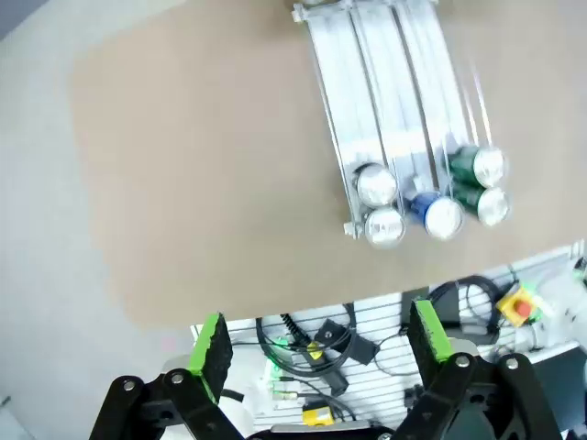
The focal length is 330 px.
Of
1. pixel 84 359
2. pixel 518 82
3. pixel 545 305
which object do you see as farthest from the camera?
pixel 84 359

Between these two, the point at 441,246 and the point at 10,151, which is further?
the point at 10,151

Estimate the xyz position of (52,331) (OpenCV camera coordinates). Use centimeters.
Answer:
(-164.8, 73.4, 176.7)

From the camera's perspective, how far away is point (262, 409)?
67.4cm

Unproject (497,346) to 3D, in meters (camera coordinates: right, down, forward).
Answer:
(0.527, 0.314, 0.703)

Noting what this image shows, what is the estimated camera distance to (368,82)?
47.8cm

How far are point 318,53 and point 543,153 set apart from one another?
17.23 inches

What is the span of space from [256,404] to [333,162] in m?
0.510

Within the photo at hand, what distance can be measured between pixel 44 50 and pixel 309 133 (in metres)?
1.931

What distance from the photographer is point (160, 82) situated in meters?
0.514

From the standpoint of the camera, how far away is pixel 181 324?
24.22 inches

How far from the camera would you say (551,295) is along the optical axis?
605mm

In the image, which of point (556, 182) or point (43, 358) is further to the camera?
point (43, 358)

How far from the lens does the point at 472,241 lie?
524 mm

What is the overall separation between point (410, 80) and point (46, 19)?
2146 mm

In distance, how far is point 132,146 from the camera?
0.546 metres

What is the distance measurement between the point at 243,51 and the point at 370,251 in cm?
39.4

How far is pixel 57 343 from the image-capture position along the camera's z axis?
1786 mm

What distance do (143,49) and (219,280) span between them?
1.482 feet

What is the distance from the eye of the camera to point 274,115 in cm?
51.1

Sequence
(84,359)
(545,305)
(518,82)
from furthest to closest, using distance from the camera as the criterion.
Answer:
(84,359) > (545,305) > (518,82)

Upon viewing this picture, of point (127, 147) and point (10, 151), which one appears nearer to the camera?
point (127, 147)

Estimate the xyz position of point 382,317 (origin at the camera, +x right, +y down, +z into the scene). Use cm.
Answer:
(20.4, 21.5, 72.6)
